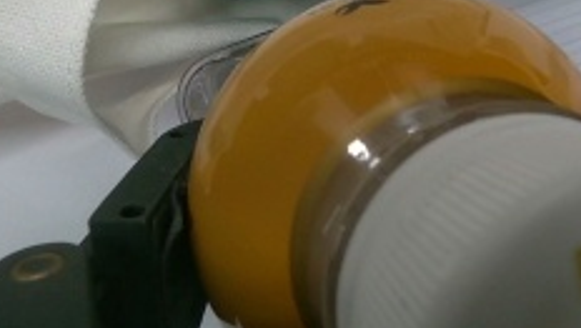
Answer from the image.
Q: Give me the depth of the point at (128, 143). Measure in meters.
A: 0.129 meters
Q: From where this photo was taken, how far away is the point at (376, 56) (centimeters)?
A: 8.1 centimeters
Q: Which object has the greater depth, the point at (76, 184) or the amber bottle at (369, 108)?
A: the point at (76, 184)
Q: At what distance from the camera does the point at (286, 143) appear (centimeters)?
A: 8.2 centimeters
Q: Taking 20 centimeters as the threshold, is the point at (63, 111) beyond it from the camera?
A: nope
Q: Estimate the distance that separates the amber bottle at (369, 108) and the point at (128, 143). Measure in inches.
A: 2.8 inches
